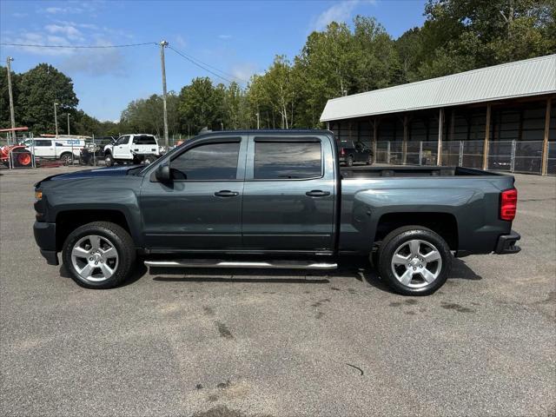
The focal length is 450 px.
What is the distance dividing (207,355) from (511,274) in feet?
14.0

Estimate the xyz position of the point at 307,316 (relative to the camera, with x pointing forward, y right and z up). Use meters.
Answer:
(4.42, 0.30, -1.07)

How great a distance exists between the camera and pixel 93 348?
373 cm

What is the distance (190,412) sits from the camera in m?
2.89

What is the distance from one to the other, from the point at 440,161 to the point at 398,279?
25.2 metres

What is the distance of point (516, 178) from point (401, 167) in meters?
16.4

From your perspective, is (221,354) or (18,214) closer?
(221,354)

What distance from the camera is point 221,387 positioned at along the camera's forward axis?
3172 mm

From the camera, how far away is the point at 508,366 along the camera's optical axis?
11.4 feet

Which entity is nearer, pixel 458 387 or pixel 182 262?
pixel 458 387

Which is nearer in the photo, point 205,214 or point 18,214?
point 205,214

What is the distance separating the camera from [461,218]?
4.85 meters

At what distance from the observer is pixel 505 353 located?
369cm

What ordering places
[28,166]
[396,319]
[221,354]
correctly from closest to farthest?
[221,354] < [396,319] < [28,166]

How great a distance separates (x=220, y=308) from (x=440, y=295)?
8.08 ft

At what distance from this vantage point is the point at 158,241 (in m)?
5.10

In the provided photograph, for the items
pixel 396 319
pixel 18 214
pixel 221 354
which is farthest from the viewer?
pixel 18 214

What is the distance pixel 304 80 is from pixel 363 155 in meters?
32.5

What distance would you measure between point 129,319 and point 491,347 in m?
3.29

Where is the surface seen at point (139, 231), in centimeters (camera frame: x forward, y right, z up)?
(509, -157, -26)

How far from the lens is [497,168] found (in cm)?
2456

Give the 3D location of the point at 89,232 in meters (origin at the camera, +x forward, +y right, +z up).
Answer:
(5.09, -2.14, -0.27)

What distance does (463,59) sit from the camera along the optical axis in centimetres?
4084
